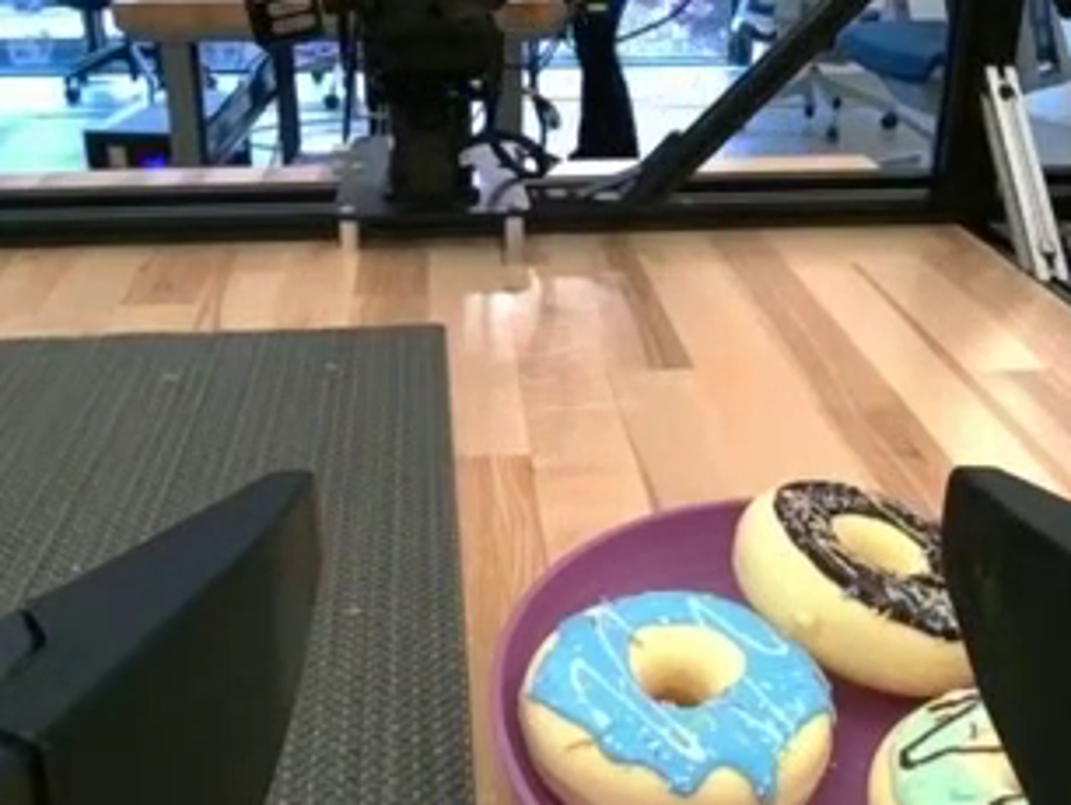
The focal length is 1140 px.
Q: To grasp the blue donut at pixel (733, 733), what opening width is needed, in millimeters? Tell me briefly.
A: The blue donut at pixel (733, 733) is approximately 64 mm in width.
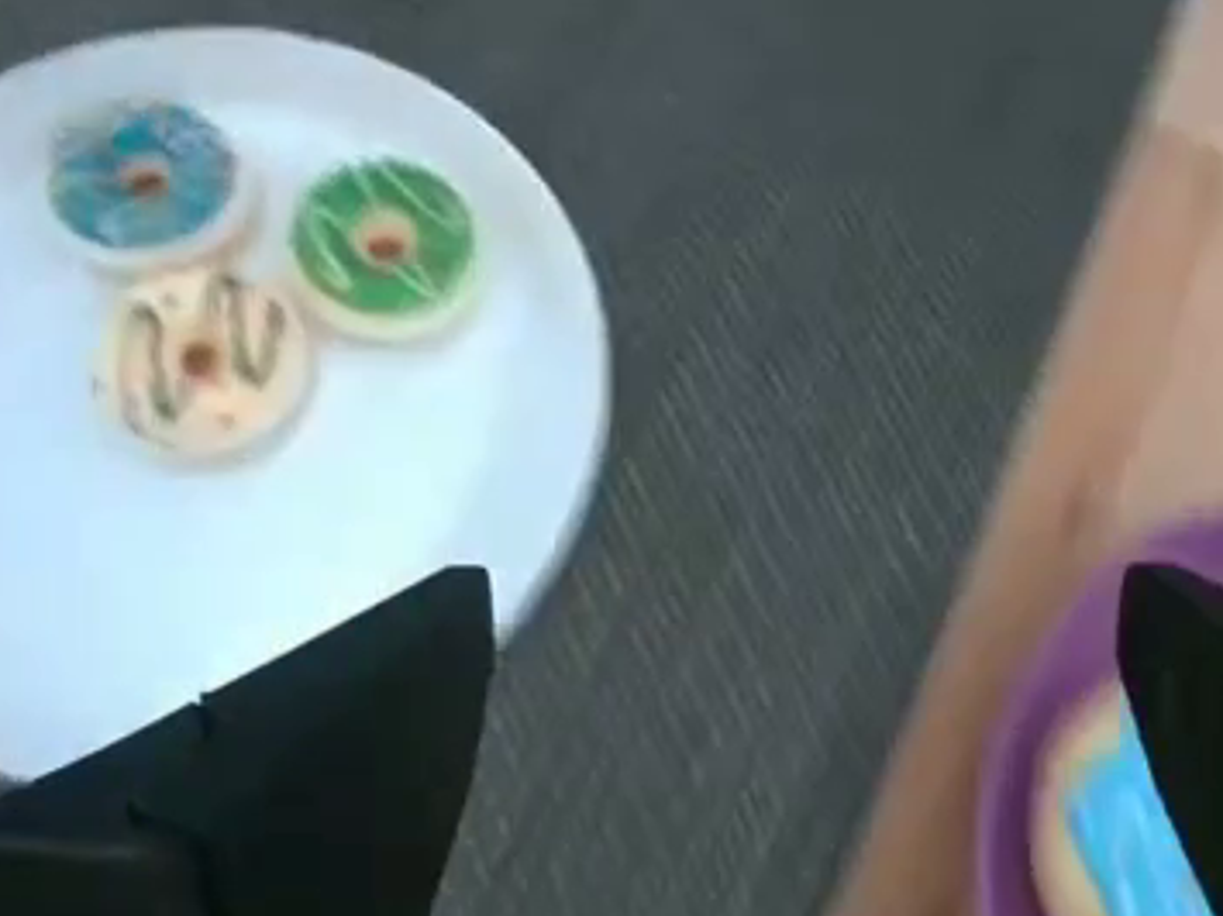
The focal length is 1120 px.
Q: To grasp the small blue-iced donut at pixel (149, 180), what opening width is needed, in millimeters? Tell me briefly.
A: The small blue-iced donut at pixel (149, 180) is approximately 46 mm in width.
